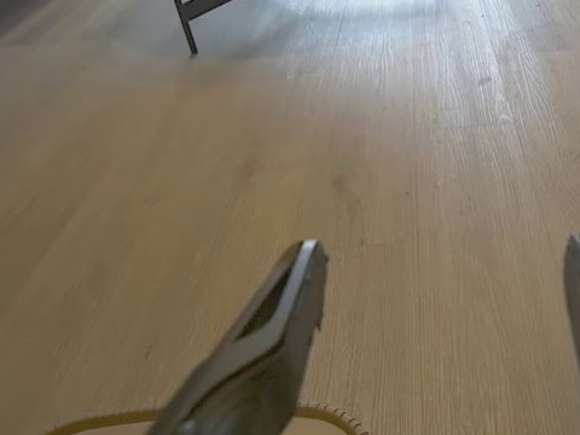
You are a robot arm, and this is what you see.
What is the distance between the surface at (x=354, y=332) and the surface at (x=127, y=27), measured point to point in centimeters? Digits only.
129.2
What is the depth value of the surface at (x=354, y=332) in centimeters? Digits only.
72.4
Distance from the surface at (x=5, y=309) to the surface at (x=16, y=277) in centimeters? Digits only.
6.4
Quick one: depth of the surface at (x=6, y=419) in centimeters? Digits only.
76.5
